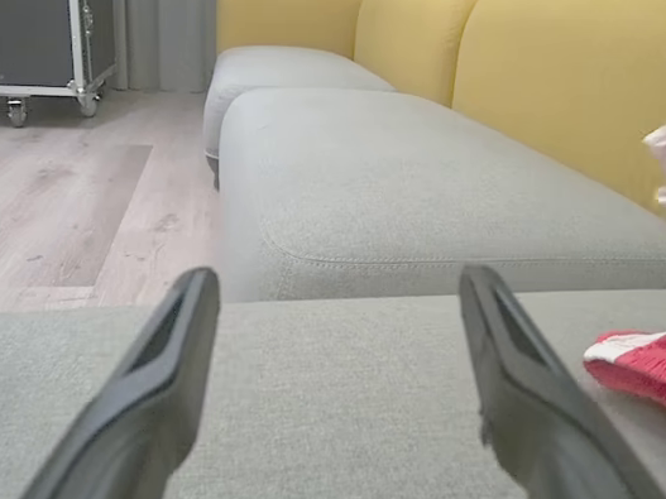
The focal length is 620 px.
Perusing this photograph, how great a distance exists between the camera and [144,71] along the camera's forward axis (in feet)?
11.582

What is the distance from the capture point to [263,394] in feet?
1.095

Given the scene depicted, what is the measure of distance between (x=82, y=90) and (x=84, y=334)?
233.4 cm

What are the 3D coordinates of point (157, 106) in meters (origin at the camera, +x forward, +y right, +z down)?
(3.034, -0.863, -0.705)

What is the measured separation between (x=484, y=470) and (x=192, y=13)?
359.5 cm

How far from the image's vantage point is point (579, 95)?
3.655 ft

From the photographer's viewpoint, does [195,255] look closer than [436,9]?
Yes

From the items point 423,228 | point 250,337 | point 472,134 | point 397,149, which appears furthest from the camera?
point 472,134

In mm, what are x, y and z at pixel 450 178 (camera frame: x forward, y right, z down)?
(838, 160, -96)

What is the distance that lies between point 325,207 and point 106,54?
103.30 inches

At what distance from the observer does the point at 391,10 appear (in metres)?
2.243

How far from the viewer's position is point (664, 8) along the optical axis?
918 mm

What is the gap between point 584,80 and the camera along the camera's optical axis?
1.100 meters

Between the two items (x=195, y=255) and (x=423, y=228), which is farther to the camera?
(x=195, y=255)

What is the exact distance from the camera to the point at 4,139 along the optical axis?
7.460 feet

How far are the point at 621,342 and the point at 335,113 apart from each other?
98.1 cm

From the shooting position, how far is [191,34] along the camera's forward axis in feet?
11.500

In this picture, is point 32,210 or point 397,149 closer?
point 397,149

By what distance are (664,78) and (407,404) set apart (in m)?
0.799

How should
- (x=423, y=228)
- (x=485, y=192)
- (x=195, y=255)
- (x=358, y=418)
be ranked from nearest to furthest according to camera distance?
1. (x=358, y=418)
2. (x=423, y=228)
3. (x=485, y=192)
4. (x=195, y=255)

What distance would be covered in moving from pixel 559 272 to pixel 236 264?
37.4 cm

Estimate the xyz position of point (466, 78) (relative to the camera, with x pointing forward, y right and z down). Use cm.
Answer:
(163.2, 35.6, -45.4)

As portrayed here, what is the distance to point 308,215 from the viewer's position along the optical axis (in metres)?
0.717
